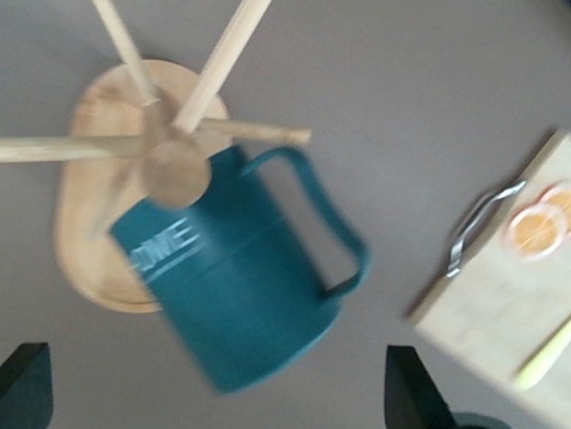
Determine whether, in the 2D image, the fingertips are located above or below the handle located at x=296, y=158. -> below
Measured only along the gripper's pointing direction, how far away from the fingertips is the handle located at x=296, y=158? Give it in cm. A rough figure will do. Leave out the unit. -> 11
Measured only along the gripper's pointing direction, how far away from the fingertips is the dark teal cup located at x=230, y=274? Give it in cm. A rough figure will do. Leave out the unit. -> 8
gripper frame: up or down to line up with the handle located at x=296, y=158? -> up
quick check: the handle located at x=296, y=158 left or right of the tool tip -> right
